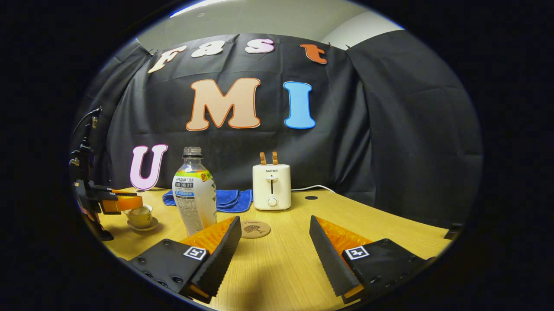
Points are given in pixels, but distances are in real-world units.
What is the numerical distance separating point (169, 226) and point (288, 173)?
40.1 cm

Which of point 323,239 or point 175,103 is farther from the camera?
point 175,103

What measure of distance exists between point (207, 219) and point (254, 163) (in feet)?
1.733

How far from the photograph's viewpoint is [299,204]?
49.0 centimetres

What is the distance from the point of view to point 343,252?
6.7 centimetres

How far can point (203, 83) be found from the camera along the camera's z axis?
556mm

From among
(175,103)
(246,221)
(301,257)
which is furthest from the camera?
(175,103)

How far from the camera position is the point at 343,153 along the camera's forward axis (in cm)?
70.4

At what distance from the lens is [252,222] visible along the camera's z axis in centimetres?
33.6

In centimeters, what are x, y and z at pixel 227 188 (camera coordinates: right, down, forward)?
(-24.3, 16.9, 65.8)

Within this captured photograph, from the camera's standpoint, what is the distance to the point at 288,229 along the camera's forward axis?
11.97 inches

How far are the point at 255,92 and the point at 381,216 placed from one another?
0.792 m

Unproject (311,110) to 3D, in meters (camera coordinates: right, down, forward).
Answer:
(0.194, -0.299, 0.687)

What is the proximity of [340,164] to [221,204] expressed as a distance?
0.626 meters

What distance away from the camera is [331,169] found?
70.7 centimetres

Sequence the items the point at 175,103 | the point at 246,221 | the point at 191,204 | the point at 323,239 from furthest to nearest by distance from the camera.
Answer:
the point at 175,103
the point at 246,221
the point at 191,204
the point at 323,239

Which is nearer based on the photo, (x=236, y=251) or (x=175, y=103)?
(x=236, y=251)

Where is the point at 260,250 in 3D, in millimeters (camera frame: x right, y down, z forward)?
(-30, 198, 210)

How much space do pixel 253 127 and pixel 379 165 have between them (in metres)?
0.748

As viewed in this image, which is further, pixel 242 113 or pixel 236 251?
pixel 242 113

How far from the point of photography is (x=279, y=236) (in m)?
0.270

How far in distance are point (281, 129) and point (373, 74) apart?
2.590ft

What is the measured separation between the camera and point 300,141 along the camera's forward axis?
69.1 centimetres
